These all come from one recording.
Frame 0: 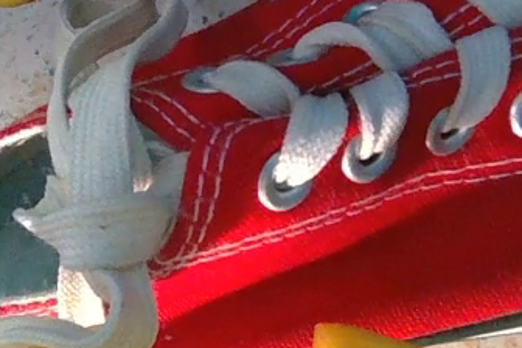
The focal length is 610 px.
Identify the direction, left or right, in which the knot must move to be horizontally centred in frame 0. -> right
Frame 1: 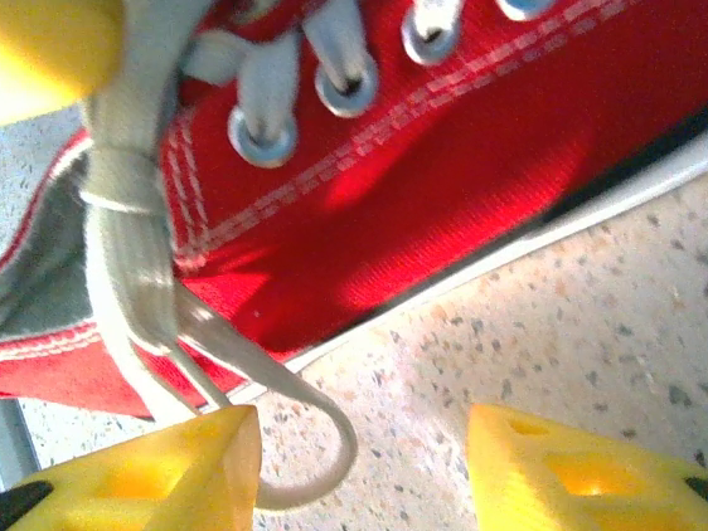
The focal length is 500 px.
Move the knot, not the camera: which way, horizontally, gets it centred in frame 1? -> right
